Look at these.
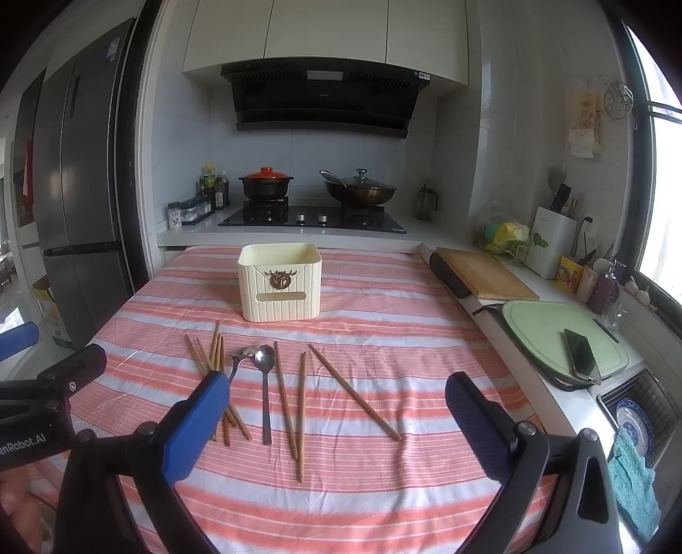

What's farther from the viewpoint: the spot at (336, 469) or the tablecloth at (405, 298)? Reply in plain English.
Of the spot at (336, 469) and the tablecloth at (405, 298), the camera is farther from the tablecloth at (405, 298).

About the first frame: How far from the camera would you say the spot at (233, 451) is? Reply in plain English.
Relative to the camera, the spot at (233, 451) sits at a depth of 265 millimeters.

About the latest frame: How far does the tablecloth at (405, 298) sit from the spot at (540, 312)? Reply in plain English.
Between the spot at (540, 312) and the tablecloth at (405, 298), the distance is 347 millimeters.

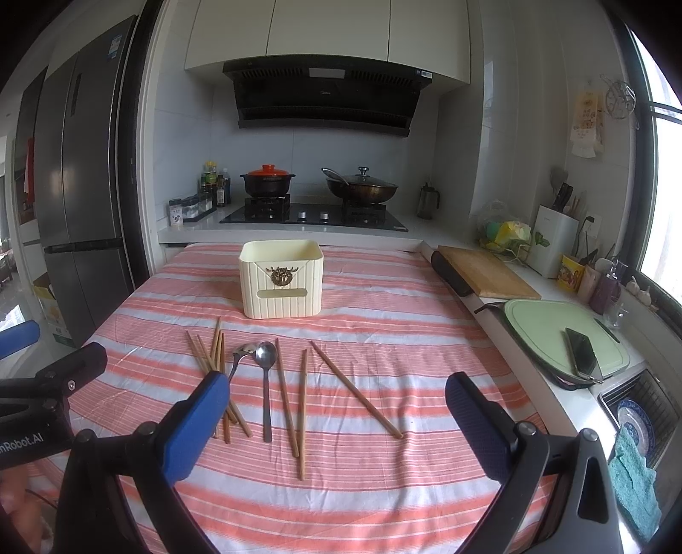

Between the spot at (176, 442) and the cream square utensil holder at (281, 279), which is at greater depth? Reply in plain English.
Of the spot at (176, 442) and the cream square utensil holder at (281, 279), the one sitting further away is the cream square utensil holder at (281, 279).

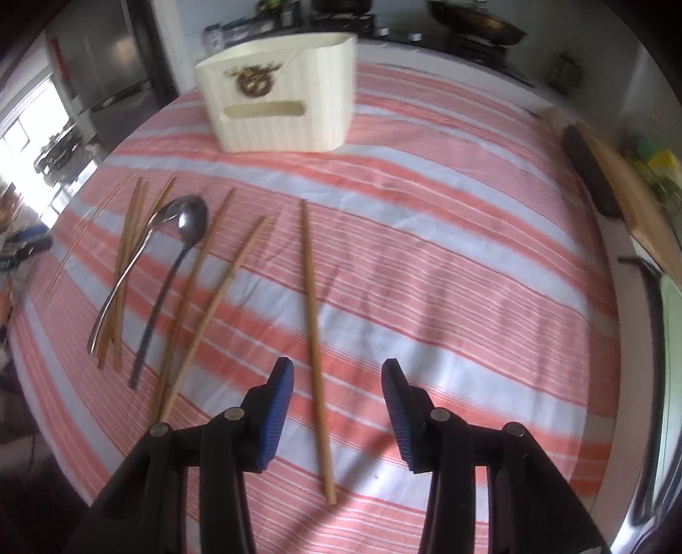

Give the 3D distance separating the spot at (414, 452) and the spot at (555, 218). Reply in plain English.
Measured point to point, the spot at (414, 452) and the spot at (555, 218) are 308 millimeters apart.

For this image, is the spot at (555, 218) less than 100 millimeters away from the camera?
nope

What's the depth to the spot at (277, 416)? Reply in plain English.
The distance between the camera and the spot at (277, 416) comes out to 83 millimeters.

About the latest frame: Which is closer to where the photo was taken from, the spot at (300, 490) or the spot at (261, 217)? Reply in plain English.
Comparing how far the spot at (300, 490) and the spot at (261, 217) are from the camera, the nearer is the spot at (300, 490).

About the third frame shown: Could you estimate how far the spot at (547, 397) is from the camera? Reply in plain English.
The distance between the lens and the spot at (547, 397) is 141 millimeters.

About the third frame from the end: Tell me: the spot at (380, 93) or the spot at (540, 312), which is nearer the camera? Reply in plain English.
Depth-wise, of the spot at (380, 93) and the spot at (540, 312), the nearer is the spot at (540, 312).

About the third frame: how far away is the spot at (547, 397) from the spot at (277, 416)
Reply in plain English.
Measured in 3D, the distance from the spot at (277, 416) to the spot at (547, 397) is 197 millimeters.

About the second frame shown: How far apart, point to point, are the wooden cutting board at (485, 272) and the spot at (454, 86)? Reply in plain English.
The direct distance between the wooden cutting board at (485, 272) and the spot at (454, 86) works out to 978 millimeters.

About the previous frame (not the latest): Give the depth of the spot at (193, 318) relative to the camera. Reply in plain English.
The spot at (193, 318) appears at a camera distance of 489 millimeters.

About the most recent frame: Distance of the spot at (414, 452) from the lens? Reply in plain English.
The distance between the camera and the spot at (414, 452) comes out to 66 millimeters.

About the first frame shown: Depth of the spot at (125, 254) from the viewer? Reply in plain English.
The z-distance from the camera to the spot at (125, 254) is 804 millimeters.

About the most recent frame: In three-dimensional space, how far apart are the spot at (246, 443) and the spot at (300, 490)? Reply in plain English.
The distance of the spot at (246, 443) from the spot at (300, 490) is about 99 millimeters.

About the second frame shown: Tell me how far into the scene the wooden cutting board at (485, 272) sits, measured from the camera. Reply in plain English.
By my estimate, the wooden cutting board at (485, 272) is 627 millimeters from the camera.

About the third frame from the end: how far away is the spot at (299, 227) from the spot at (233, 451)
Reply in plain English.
The vector from the spot at (233, 451) to the spot at (299, 227) has a length of 820 millimeters.

